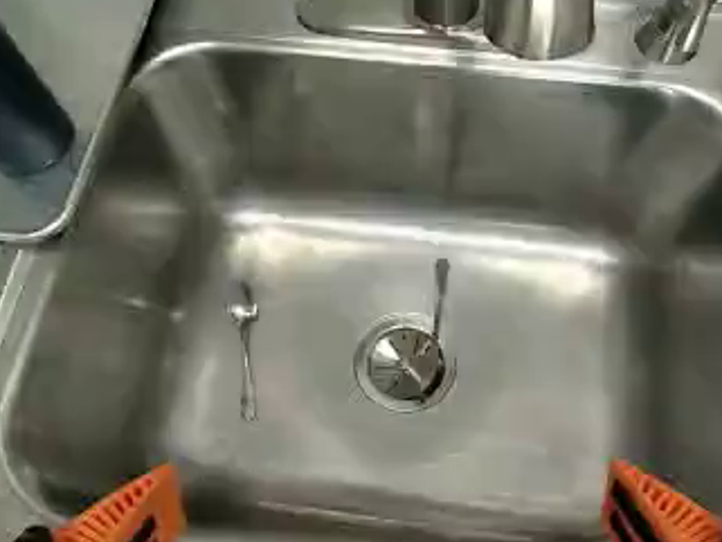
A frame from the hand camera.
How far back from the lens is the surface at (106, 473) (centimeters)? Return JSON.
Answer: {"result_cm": 43.5}
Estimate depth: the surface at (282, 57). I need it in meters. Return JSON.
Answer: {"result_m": 0.513}
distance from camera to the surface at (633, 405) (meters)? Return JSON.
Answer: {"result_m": 0.528}
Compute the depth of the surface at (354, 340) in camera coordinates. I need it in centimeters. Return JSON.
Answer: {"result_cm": 60.8}
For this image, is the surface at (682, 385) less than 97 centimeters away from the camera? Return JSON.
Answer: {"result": true}
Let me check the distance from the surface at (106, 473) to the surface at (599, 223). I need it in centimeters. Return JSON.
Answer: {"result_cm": 54.6}
